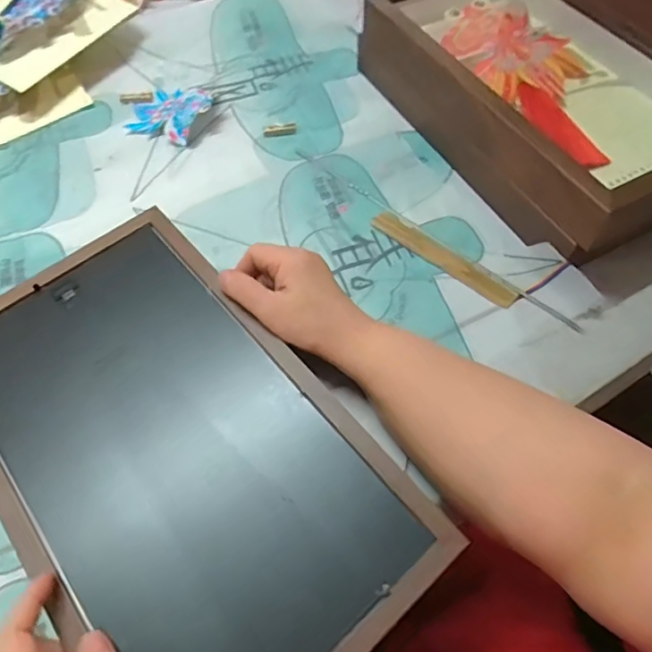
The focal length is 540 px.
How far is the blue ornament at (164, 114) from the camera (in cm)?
58.1
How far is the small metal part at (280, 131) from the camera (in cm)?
57.0
